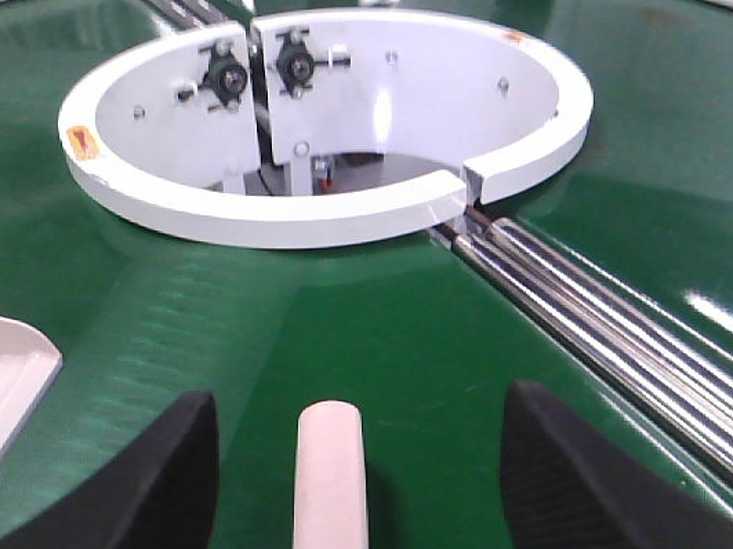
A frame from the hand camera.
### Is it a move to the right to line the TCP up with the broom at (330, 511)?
no

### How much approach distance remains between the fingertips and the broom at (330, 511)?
approximately 18.5 cm

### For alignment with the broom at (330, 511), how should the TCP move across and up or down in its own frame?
1.2 cm left / 17.7 cm down

